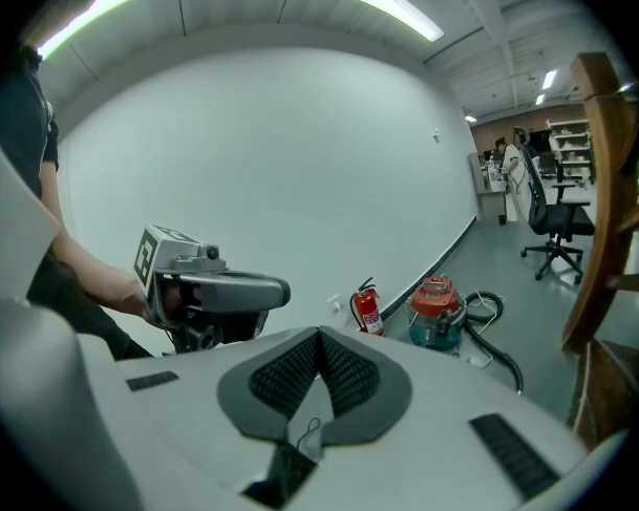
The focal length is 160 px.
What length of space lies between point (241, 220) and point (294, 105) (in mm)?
738

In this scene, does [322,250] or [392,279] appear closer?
[322,250]

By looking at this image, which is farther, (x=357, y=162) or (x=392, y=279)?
(x=392, y=279)

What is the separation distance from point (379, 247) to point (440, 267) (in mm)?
938

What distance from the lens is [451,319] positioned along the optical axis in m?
0.57

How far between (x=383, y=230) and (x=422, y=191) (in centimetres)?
60.6

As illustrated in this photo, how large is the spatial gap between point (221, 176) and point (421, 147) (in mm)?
1619

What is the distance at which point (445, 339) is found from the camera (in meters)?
0.63

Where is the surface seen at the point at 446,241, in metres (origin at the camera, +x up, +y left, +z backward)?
(0.136, -1.360, -1.427)

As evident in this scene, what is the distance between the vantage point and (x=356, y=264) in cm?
98.1

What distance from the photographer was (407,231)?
44.82 inches

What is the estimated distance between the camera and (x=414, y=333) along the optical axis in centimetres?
75.3

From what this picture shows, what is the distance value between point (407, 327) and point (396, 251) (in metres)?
0.57

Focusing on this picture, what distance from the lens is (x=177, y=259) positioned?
0.438 feet

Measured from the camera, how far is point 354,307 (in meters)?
0.95

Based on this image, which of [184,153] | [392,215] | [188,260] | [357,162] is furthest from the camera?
[392,215]

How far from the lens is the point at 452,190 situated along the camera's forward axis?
1416 mm

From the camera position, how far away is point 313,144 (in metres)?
0.77

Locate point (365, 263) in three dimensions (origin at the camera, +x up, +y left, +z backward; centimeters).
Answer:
(-5.6, -30.2, -100.9)

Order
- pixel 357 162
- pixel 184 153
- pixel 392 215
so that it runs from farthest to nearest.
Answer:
pixel 392 215 → pixel 357 162 → pixel 184 153

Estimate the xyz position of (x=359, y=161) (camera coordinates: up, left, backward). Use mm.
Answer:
(601, -257, -898)

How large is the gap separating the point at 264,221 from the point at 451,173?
6.811ft

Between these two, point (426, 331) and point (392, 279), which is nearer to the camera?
point (426, 331)
